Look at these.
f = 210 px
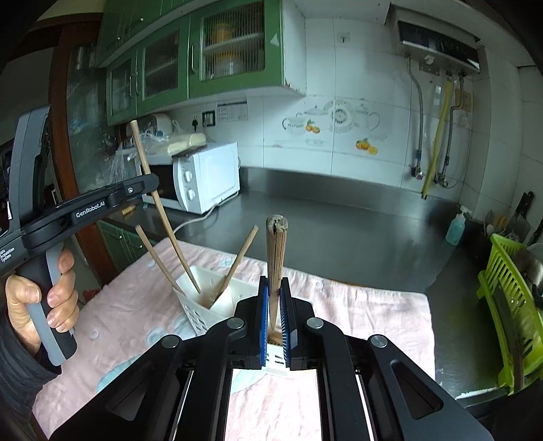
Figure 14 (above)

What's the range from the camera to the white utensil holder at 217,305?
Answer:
290 mm
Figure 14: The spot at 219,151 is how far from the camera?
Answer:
812 mm
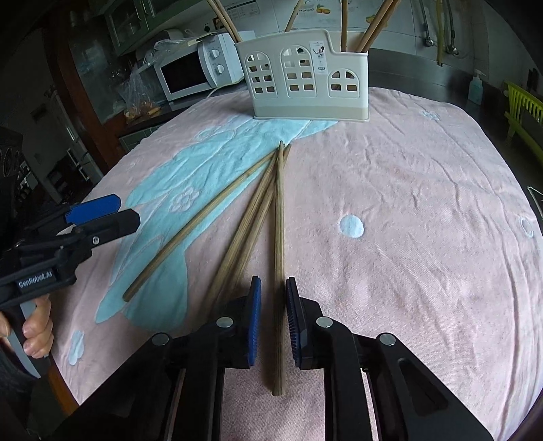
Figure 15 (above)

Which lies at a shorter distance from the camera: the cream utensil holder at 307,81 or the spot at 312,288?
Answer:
the spot at 312,288
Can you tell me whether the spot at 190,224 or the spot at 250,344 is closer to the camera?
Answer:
the spot at 250,344
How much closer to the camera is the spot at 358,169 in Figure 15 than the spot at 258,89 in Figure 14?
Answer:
382 mm
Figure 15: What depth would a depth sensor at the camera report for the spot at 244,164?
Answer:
233 mm
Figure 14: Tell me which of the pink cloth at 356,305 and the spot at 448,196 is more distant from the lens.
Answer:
the spot at 448,196
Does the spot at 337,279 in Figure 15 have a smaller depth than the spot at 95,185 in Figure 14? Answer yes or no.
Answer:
yes
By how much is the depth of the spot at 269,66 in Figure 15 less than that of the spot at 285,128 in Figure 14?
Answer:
639 mm
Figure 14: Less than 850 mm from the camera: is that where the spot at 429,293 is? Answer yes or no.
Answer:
yes
